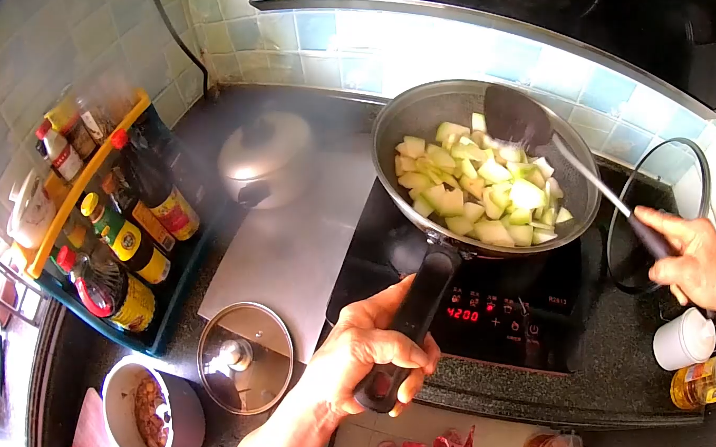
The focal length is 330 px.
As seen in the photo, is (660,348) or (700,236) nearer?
(700,236)

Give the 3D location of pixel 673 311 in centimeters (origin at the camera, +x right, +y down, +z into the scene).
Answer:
(60.8, 16.7, 38.9)

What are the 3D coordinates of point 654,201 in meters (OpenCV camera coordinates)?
(0.688, -0.069, 0.526)

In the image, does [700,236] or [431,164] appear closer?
[700,236]

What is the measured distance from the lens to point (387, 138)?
439 millimetres

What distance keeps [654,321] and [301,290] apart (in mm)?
708

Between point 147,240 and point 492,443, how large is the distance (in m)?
1.33

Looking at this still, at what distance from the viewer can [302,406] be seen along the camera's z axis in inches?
8.81

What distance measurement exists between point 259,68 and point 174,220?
43.1cm

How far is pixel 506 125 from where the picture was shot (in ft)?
1.27

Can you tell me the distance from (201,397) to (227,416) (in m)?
0.06

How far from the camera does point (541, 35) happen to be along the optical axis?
41.7cm

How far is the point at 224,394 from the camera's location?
477mm

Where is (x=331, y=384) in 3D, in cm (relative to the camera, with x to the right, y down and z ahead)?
(-2.4, 11.3, 21.2)

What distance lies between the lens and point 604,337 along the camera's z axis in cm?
44.2

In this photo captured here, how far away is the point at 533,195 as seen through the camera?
1.236ft

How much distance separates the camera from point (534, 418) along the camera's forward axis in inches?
15.60

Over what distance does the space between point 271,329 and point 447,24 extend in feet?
2.02

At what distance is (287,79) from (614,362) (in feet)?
3.13

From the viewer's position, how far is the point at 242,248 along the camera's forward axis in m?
0.61
